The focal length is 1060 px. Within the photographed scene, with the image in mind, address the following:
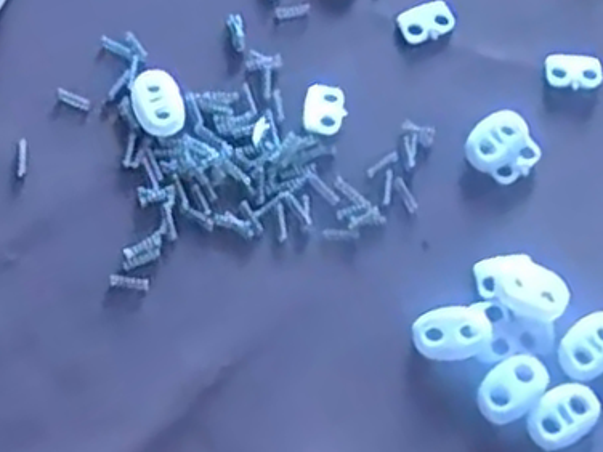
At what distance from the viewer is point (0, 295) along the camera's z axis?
320 mm

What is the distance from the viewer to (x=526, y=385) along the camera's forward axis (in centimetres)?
30.7

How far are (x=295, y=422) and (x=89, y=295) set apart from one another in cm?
7.3

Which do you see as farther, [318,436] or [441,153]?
[441,153]

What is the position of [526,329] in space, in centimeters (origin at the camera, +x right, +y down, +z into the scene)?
(6.7, 3.1, 31.5)

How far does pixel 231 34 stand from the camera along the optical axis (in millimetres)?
350

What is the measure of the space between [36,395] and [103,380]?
19 mm

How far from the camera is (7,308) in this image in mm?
318

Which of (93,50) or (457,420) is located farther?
(93,50)

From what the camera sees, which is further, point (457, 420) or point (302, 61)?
point (302, 61)

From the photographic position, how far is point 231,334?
0.317m

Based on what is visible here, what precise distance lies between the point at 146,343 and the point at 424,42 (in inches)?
5.31

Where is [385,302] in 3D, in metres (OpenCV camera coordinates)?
(0.026, 0.023, 0.321)

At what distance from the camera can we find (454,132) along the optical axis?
1.112 feet

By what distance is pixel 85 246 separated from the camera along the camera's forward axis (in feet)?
1.068

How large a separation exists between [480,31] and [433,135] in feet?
0.143

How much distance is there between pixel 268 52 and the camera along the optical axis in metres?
0.351

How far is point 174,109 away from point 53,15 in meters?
0.056

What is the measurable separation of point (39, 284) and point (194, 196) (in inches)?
2.10

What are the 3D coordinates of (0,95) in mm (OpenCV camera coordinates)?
(-97, -42, 343)

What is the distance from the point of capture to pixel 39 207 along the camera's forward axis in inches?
13.03
